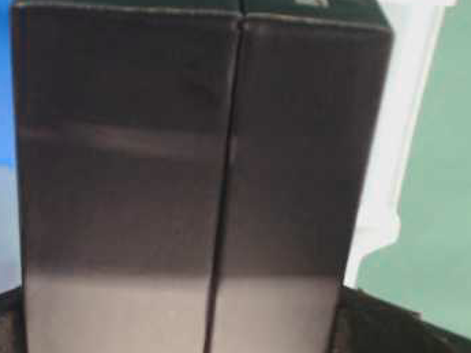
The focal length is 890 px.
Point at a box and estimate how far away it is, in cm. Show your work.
Position in the image: (197, 281)
Opposite edges: (22, 254), (347, 254)
Size in the image = 347 - 22 = 325 px
Physical size: about 4.7 cm
Distance = focal length * physical size / size in the image = 890 * 4.7 / 325 = 12.9 cm
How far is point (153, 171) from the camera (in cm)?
11.8
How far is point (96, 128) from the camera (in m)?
0.114
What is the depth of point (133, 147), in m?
0.115
